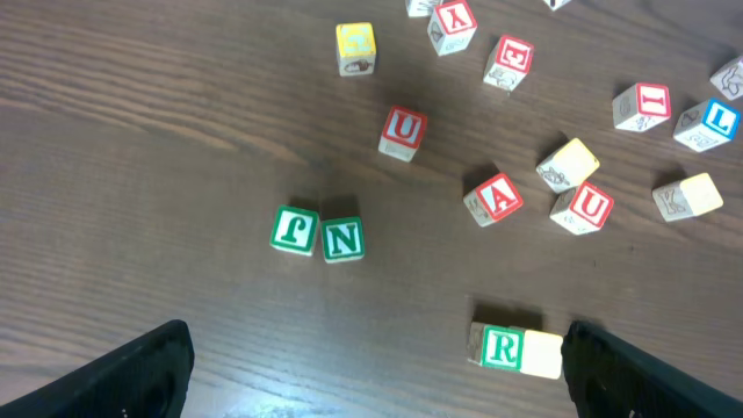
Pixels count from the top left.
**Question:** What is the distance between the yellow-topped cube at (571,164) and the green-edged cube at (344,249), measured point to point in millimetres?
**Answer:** 195 millimeters

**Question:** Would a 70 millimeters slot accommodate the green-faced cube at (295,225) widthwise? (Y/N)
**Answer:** Y

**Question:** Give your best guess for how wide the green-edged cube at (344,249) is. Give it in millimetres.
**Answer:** 29 millimeters

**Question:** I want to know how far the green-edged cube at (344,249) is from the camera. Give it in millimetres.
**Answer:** 273 millimeters

